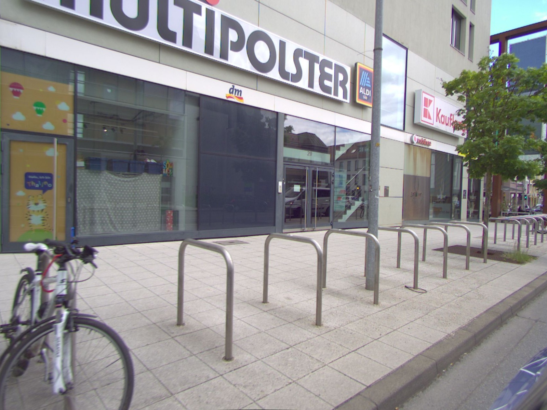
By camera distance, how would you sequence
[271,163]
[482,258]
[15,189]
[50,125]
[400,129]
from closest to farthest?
[15,189]
[50,125]
[482,258]
[271,163]
[400,129]

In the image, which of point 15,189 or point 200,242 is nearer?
point 15,189

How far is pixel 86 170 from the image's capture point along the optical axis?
7.45 meters

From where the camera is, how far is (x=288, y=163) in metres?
10.9

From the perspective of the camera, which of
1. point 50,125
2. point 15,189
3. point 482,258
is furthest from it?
point 482,258

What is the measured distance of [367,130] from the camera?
1380 cm

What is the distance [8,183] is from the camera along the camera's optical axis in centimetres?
603

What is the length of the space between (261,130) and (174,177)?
2.87 m

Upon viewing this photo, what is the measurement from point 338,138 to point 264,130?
363cm

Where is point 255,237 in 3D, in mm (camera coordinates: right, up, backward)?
(-509, -894, -9555)

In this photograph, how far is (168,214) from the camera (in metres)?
8.70

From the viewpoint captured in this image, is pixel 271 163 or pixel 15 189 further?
pixel 271 163

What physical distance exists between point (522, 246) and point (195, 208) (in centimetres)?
968

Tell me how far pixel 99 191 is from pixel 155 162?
2.17 metres

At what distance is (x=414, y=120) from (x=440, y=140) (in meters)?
3.06

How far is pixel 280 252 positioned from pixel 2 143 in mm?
5674

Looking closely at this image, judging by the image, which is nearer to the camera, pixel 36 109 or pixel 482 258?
pixel 36 109

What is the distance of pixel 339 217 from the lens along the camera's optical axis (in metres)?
13.0

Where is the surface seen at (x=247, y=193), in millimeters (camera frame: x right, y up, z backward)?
(-775, 332, -9849)

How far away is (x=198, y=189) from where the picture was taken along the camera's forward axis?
871cm

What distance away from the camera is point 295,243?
886 centimetres

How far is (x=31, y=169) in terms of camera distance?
618 cm

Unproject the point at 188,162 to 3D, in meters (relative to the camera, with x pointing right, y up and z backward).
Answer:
(-2.21, 1.06, -8.68)
